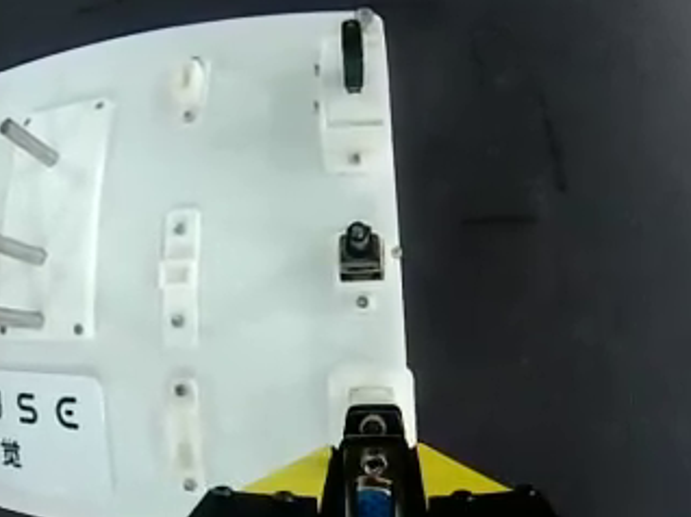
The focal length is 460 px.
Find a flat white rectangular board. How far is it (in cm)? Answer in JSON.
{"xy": [268, 148], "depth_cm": 19.3}
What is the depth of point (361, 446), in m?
0.105
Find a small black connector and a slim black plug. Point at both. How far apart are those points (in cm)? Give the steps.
Small black connector: pixel (359, 250), depth ≈ 16.8 cm
Slim black plug: pixel (350, 53), depth ≈ 15.7 cm
Difference in the image plane ≈ 7.5 cm
Depth difference = 16.8 - 15.7 = 1.1 cm
Total distance = √(difference in the image plane² + depth difference²) = √(7.5² + 1.1²) = 7.6 cm
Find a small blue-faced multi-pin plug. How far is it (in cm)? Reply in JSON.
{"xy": [372, 515], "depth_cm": 9.7}
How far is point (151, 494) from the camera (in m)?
0.169
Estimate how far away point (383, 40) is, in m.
0.208
